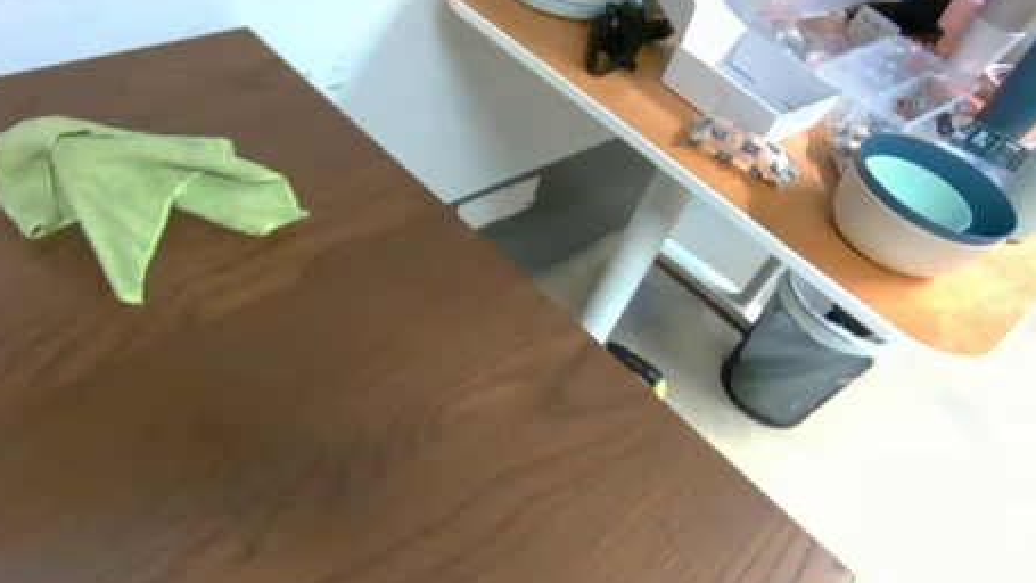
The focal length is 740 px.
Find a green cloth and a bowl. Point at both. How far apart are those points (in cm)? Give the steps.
Green cloth: at (76, 169), depth ≈ 55.6 cm
Bowl: at (921, 249), depth ≈ 74.1 cm
Difference in the image plane ≈ 76.8 cm
Depth difference = 74.1 − 55.6 = 18.5 cm
Distance = √(difference in the image plane² + depth difference²) = √(76.8² + 18.5²) = 79.0 cm
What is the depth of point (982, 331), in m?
0.747
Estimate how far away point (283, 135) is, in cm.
71.1
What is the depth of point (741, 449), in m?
1.715
